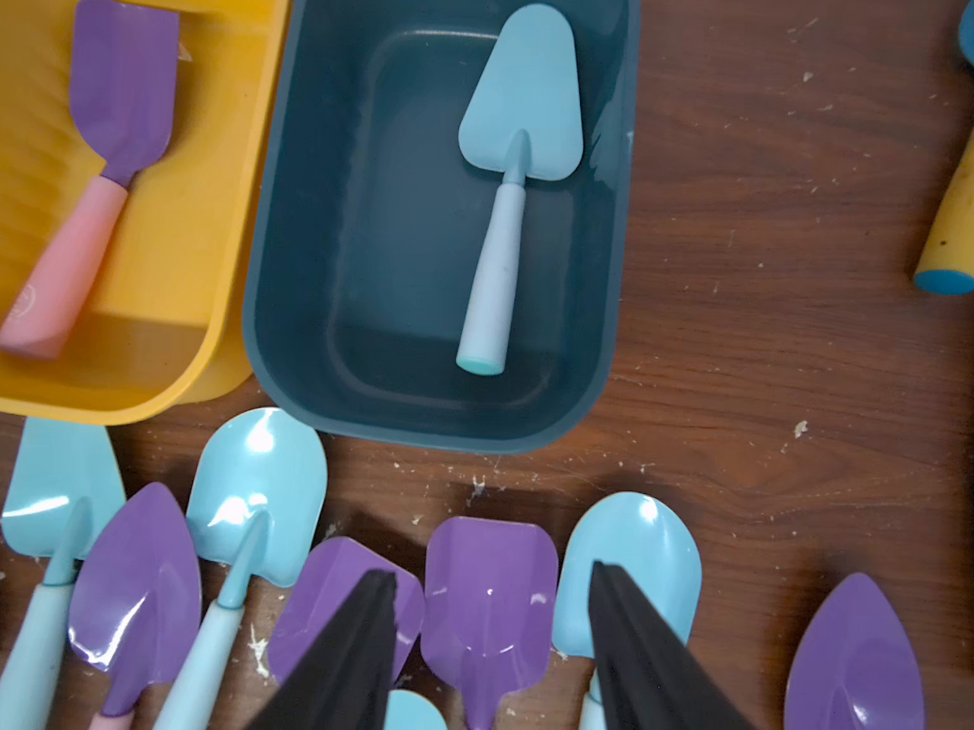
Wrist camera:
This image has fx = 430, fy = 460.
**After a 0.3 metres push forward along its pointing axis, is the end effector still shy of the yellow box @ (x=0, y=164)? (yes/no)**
no

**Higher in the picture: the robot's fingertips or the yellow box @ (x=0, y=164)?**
the yellow box @ (x=0, y=164)

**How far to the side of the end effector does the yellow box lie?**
left by 0.269 metres

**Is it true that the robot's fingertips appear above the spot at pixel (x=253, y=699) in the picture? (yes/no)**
yes

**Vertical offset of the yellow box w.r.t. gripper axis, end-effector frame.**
up by 0.066 metres

